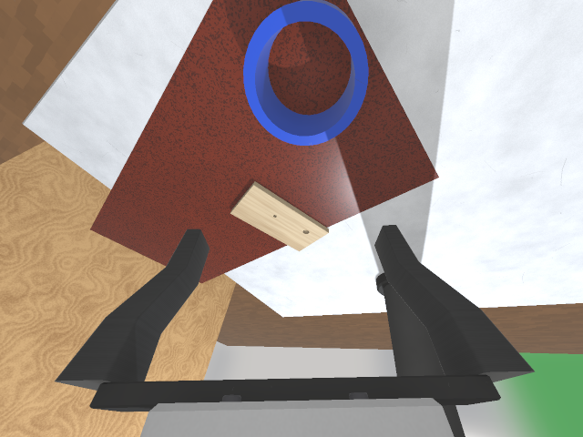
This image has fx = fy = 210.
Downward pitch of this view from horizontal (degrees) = 43 deg
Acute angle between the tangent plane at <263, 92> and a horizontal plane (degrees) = 90 deg
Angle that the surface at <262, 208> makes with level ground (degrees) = 0 deg
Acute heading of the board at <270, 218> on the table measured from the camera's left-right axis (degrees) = 37 deg
